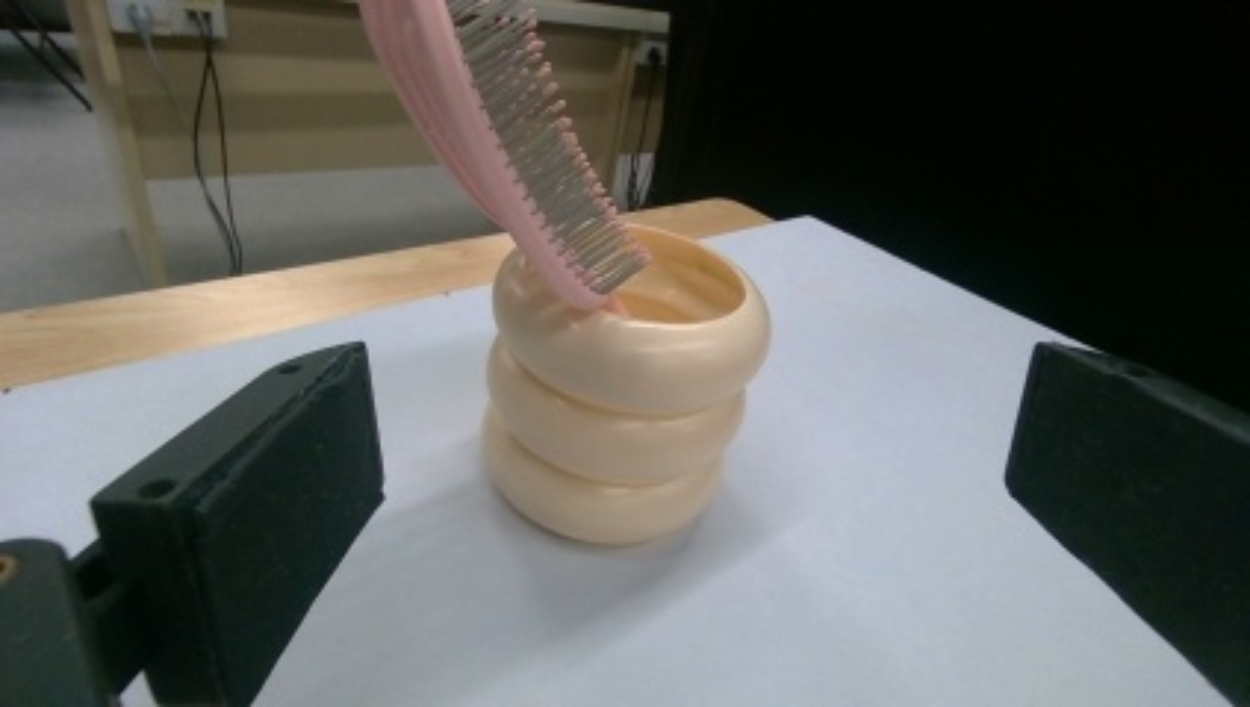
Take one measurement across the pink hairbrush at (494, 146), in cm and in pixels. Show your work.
True size ≈ 3.2 cm
Edge pixels: (448, 170), (562, 113)
Size in pixels = √((562 - 448)² + (170 - 113)²) = 127 px
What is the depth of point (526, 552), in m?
0.242
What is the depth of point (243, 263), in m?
1.645
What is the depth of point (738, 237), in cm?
55.2
